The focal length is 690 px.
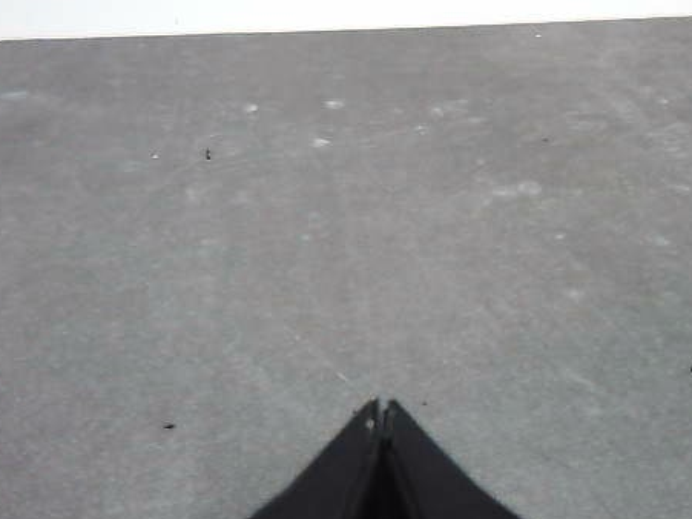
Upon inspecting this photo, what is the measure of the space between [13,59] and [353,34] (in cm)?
30.1

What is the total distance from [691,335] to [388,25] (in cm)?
47.9

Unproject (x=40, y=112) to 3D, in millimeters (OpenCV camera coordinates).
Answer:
(-220, -106, 523)

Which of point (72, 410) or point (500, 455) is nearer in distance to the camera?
point (500, 455)

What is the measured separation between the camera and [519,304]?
327mm

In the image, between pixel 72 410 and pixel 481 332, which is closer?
pixel 72 410

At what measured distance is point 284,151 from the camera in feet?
1.540

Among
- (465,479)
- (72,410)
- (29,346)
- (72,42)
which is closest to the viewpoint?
(465,479)

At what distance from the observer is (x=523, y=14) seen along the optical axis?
27.55 inches

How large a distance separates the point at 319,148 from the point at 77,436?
0.867ft

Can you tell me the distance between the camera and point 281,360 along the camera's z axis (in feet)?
0.976

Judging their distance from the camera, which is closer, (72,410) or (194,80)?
(72,410)

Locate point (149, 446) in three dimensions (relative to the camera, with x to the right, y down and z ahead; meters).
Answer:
(-0.072, 0.069, 0.259)

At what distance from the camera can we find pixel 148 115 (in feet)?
1.698

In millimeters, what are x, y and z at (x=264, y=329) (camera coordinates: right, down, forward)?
(-37, 32, 315)

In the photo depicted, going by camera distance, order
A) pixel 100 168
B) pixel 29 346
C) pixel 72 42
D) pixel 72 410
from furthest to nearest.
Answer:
pixel 72 42 → pixel 100 168 → pixel 29 346 → pixel 72 410

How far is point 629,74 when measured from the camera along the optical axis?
58.9cm

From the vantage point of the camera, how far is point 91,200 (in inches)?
16.30

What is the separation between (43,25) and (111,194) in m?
0.325

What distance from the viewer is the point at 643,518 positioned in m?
0.228

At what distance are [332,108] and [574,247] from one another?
23.7cm

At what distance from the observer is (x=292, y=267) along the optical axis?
35.4 cm

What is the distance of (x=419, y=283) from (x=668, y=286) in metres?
0.123
